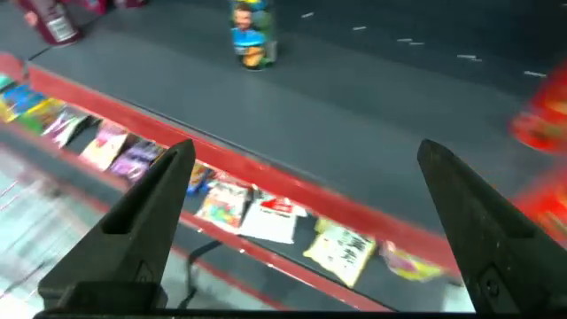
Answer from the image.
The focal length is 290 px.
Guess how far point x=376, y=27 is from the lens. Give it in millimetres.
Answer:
513 mm
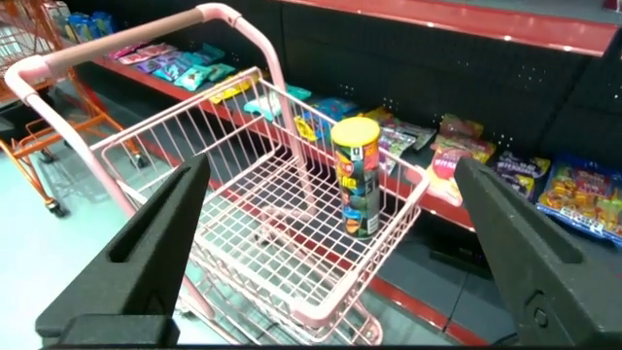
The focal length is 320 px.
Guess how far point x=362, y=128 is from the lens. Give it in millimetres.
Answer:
458 mm
